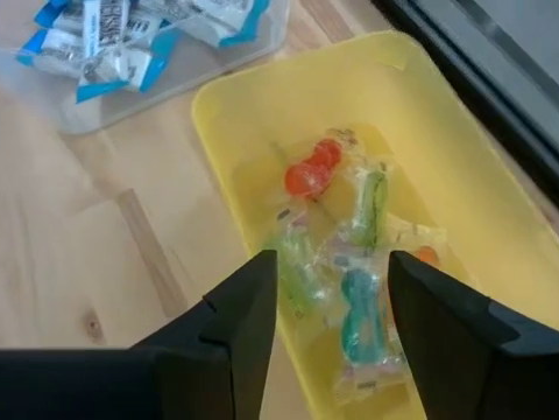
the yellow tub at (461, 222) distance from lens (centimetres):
21.3
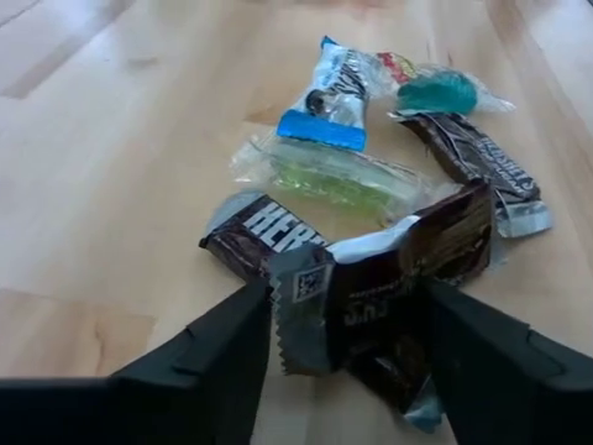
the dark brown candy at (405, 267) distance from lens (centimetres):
9.1
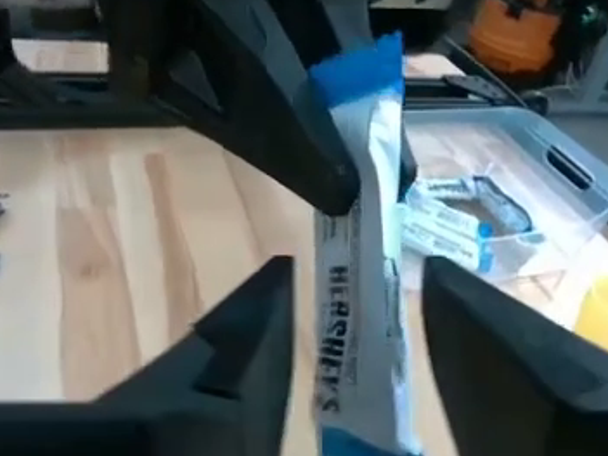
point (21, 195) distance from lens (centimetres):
42.2
